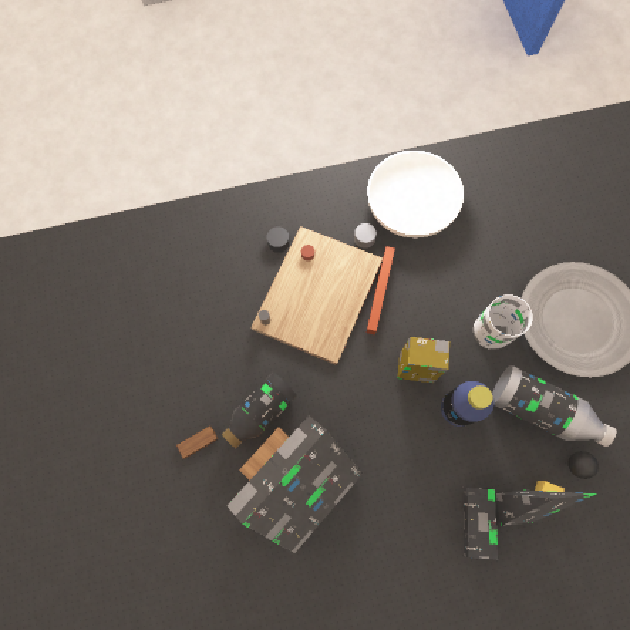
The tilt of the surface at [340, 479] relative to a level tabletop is 63 degrees.
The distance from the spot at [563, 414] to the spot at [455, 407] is 0.158 m.
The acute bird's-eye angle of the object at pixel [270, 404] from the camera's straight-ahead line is 46 degrees.
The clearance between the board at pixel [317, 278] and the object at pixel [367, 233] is 0.009 m.
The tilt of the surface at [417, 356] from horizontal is 2 degrees.
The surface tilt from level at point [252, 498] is 26 degrees.
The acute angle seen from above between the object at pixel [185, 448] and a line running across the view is 30 degrees.
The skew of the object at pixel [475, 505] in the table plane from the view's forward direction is 5 degrees.
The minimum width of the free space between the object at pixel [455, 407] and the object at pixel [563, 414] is 0.014 m.
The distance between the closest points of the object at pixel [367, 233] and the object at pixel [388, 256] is 0.024 m.
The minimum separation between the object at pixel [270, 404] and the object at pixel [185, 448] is 0.016 m.
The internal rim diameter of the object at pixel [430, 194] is 0.154 m.
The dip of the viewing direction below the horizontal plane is 72 degrees.
